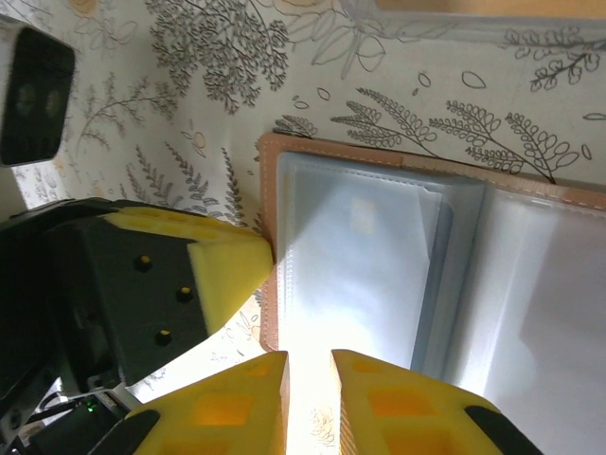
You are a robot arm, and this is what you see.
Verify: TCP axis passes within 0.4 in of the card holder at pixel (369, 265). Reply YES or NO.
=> NO
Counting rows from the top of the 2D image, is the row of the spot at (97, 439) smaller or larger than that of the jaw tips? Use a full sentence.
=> The row number is larger for the spot at (97, 439).
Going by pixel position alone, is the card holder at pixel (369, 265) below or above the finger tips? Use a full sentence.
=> The card holder at pixel (369, 265) appears above the finger tips in the image.
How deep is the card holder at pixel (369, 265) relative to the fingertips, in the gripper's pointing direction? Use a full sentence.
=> Projected onto the approach axis, the distance from the fingertips to the card holder at pixel (369, 265) comes to 1.2 in.
